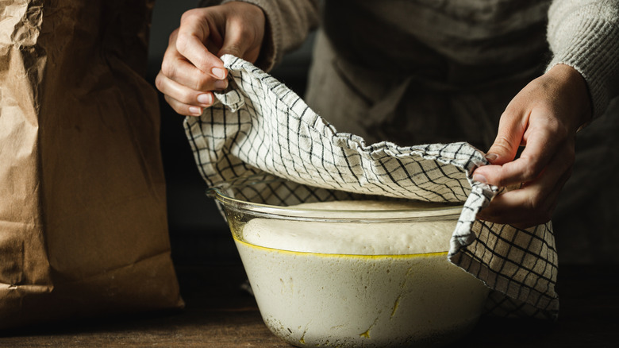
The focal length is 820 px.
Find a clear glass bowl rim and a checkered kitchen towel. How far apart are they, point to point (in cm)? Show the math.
Clear glass bowl rim: at (332, 214), depth: about 67.3 cm
Checkered kitchen towel: at (369, 170), depth: about 67.1 cm
Difference in the image plane: about 4.7 cm
Depth difference = 67.3 - 67.1 = 0.2 cm
Straight-line distance = sqrt(difference in the image plane^2 + depth difference^2) = sqrt(4.7^2 + 0.2^2) = 4.7 cm
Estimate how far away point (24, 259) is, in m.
0.727
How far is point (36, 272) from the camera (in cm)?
73.1
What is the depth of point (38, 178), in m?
0.720
